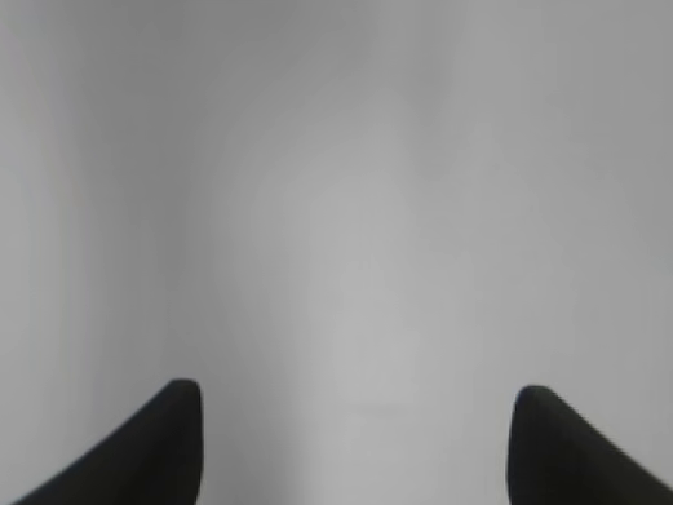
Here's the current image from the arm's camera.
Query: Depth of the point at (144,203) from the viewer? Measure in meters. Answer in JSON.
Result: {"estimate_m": 0.301}
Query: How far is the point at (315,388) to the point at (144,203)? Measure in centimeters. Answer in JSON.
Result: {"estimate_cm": 12.4}
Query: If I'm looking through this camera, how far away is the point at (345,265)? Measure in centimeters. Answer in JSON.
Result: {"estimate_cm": 30.9}
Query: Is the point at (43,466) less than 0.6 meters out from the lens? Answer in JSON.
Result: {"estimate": true}
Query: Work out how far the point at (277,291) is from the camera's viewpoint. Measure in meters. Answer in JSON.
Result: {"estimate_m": 0.312}
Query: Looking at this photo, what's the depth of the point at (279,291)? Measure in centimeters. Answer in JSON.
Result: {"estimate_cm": 31.2}
